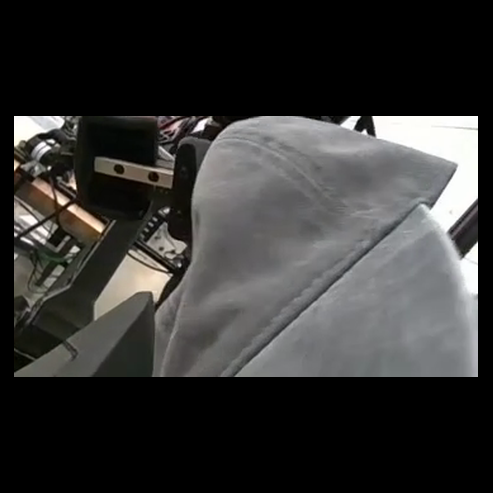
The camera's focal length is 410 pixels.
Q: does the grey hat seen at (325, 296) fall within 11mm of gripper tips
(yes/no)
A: no
